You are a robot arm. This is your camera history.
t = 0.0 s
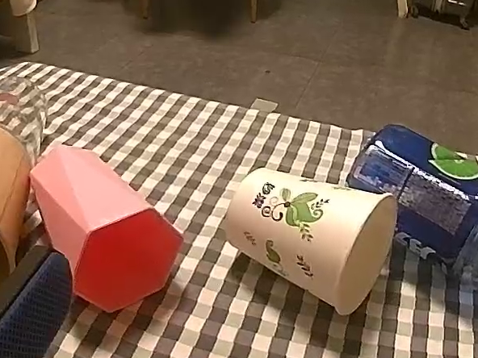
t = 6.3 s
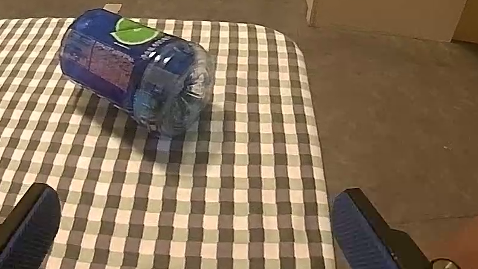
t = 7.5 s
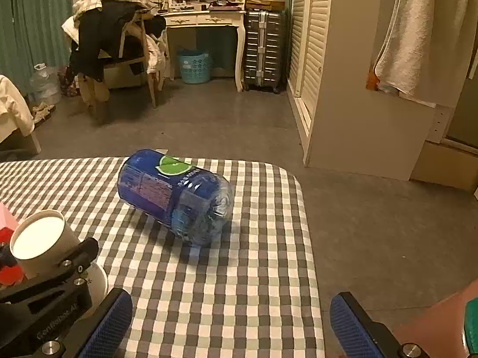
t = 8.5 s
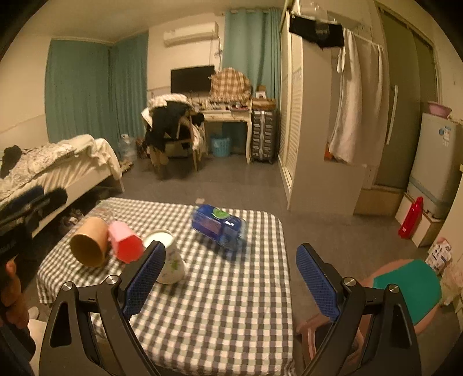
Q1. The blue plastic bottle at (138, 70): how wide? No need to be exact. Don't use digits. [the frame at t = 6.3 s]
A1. six centimetres

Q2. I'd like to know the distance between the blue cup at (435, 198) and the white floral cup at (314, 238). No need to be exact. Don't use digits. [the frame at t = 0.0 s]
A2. eight centimetres

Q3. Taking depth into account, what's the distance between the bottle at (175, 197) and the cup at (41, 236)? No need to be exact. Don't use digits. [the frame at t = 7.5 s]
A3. twelve centimetres

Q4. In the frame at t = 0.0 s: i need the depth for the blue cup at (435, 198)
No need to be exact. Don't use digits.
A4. twenty-eight centimetres

